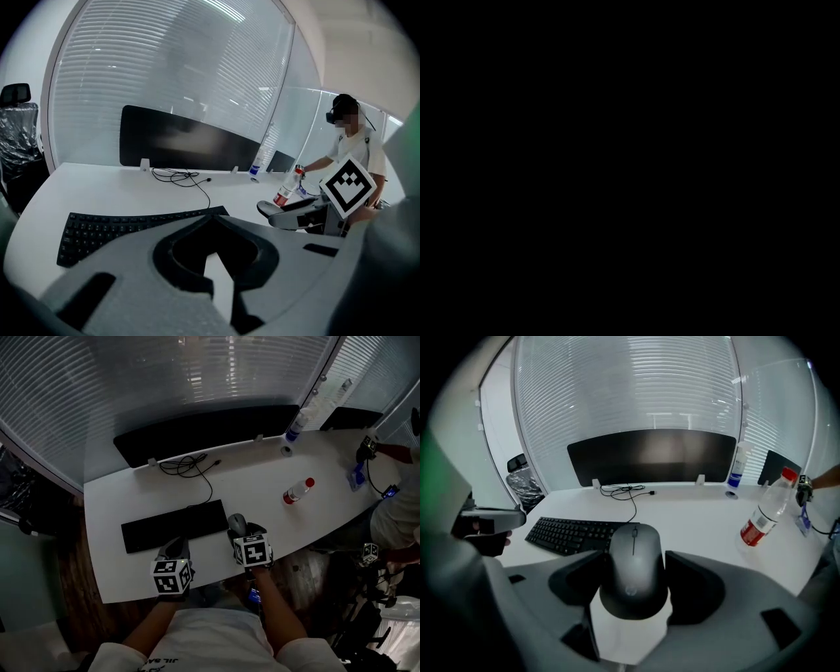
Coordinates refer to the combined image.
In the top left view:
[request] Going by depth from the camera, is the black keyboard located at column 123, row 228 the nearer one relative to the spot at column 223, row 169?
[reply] Yes
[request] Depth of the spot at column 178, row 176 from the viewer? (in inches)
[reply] Relative to the camera, the spot at column 178, row 176 sits at a depth of 17.5 in.
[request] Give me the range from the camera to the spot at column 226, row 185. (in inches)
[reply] The camera sees the spot at column 226, row 185 at a depth of 20.6 in.
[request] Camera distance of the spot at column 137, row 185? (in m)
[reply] From the lens, the spot at column 137, row 185 is about 0.322 m away.
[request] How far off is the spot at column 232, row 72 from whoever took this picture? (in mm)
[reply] The estimated depth of the spot at column 232, row 72 from the camera is 395 mm.
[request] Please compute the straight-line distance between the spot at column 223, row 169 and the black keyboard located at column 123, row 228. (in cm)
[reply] A straight line from the spot at column 223, row 169 to the black keyboard located at column 123, row 228 would be 55.6 cm long.
